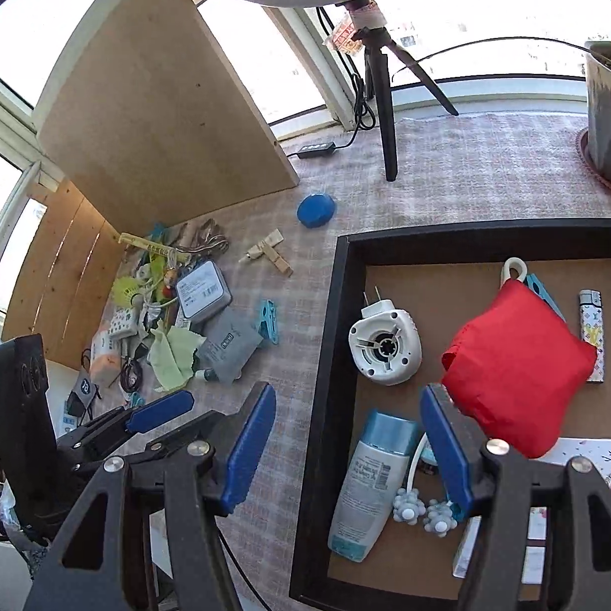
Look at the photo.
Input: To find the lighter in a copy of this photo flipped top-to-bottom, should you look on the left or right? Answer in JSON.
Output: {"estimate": "right"}
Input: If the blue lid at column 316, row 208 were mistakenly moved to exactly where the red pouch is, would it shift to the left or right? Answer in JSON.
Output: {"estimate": "right"}
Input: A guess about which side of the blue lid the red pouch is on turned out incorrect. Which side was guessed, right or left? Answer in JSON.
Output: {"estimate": "left"}
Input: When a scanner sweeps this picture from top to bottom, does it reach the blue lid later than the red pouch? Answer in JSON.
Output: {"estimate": "no"}
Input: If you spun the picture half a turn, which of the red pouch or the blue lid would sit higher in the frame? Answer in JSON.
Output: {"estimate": "the red pouch"}
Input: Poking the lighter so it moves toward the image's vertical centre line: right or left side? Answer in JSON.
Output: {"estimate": "right"}
